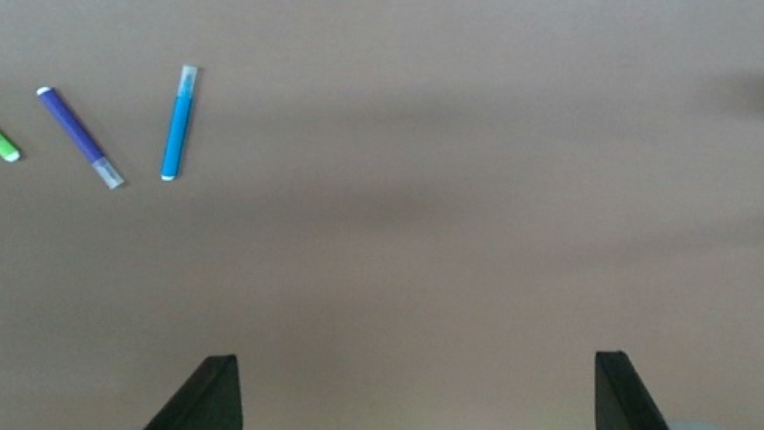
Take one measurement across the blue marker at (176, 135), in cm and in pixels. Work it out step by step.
True span ≈ 12.9 cm
Endpoints: (168, 179), (191, 66)
Span in the image = √((191 − 168)² + (179 − 66)²) = 115 px
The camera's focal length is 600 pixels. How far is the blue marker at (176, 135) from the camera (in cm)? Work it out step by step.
Distance = focal length × true span / span in the image = 600 × 12.9 / 115 = 67.3 cm
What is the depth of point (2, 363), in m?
0.75
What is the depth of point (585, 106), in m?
0.63
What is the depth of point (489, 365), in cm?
70.4
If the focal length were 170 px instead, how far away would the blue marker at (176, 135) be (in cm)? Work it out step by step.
Distance = focal length × true span / span in the image = 170 × 12.9 / 115 = 19.1 cm
